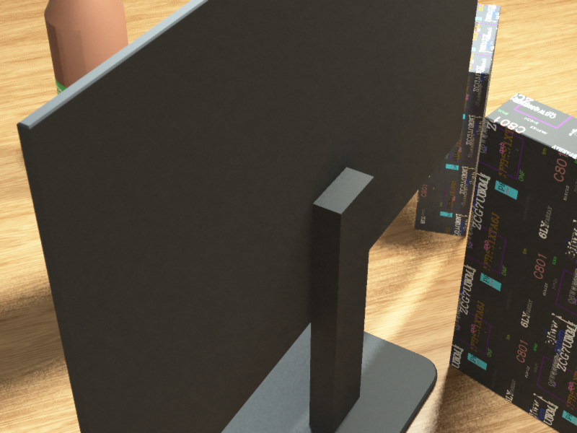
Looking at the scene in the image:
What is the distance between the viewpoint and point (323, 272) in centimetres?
83.6

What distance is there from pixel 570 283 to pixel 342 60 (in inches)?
11.27

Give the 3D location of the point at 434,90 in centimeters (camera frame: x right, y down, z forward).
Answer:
(13.8, -11.9, 96.8)

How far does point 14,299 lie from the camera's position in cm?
111.5

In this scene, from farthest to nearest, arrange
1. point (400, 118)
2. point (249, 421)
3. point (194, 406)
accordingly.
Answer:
point (249, 421) → point (400, 118) → point (194, 406)

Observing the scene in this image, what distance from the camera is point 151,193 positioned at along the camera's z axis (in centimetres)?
58.7

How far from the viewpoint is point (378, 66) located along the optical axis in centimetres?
82.4

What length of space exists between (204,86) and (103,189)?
3.79 inches

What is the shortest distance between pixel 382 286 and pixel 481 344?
0.169 metres

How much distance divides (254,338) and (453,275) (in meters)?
0.414

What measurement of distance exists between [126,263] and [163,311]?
0.068m

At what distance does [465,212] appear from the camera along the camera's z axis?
3.841 feet

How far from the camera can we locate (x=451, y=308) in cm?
110.3

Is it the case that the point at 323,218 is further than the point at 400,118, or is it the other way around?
the point at 400,118

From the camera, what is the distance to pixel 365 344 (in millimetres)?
1049

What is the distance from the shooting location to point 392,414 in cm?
97.9

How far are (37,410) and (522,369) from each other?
46.9cm

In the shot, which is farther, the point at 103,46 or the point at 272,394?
the point at 103,46

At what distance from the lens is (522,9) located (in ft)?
5.301

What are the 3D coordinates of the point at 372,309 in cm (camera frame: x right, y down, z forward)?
(9.1, 10.1, 110.2)

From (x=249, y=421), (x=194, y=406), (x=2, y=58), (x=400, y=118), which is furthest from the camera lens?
(x=2, y=58)

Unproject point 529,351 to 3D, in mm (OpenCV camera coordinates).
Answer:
(224, 125, 947)

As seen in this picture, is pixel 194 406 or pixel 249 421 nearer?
pixel 194 406
